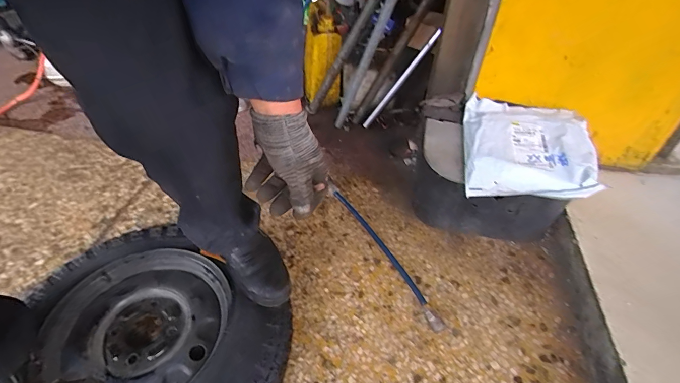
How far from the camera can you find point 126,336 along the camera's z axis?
0.675 meters

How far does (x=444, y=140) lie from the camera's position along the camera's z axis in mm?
824

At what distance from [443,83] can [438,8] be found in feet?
0.636

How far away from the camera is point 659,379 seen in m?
0.594

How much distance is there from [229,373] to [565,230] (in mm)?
780

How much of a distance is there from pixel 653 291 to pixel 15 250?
142.4cm

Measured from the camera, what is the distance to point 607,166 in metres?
1.026

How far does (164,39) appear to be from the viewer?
0.328m

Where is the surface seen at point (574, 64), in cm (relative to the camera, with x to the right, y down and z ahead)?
(52.0, -28.0, 79.9)

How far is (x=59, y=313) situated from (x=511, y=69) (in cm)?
112.7

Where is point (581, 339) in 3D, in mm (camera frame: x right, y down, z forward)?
(486, 298, 727)

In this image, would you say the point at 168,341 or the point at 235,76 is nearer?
the point at 235,76

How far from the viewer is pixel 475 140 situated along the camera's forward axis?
31.11 inches

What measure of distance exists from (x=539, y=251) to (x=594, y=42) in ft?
1.570

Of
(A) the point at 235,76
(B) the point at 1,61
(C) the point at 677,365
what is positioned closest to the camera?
(A) the point at 235,76

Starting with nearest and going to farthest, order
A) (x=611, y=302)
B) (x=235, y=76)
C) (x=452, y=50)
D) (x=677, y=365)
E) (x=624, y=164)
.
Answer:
(x=235, y=76), (x=677, y=365), (x=611, y=302), (x=452, y=50), (x=624, y=164)

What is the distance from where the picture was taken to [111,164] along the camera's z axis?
1069mm

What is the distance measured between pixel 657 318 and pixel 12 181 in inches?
63.34

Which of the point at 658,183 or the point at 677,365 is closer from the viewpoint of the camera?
the point at 677,365

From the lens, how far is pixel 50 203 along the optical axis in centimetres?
95.6

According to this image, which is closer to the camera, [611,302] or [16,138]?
[611,302]

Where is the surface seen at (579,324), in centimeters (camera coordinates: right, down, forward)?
(49.3, 27.4, 74.5)

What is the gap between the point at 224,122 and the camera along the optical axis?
407 millimetres
